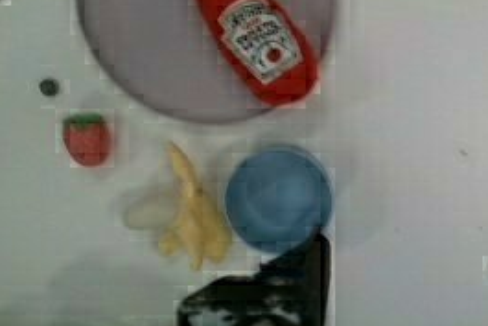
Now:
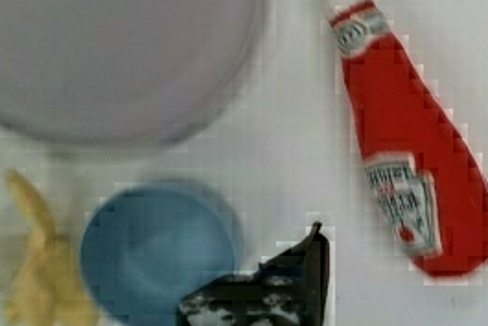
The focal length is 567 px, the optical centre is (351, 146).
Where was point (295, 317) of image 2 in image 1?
on the gripper
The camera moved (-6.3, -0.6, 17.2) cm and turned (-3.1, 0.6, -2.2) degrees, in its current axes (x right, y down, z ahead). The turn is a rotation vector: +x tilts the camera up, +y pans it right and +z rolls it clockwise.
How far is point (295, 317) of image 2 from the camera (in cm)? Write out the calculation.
Match in image 1: it moves with the camera, so can't triangulate
Depth: about 10.9 cm
